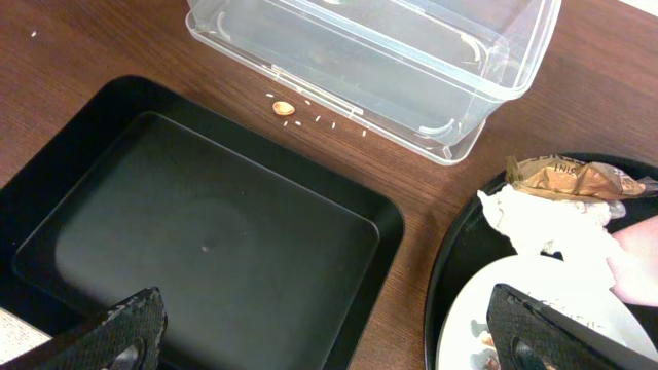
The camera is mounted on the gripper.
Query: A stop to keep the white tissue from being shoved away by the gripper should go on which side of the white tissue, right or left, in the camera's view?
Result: right
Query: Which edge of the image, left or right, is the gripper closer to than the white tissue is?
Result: left
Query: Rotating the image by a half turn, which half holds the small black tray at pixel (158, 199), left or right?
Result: right
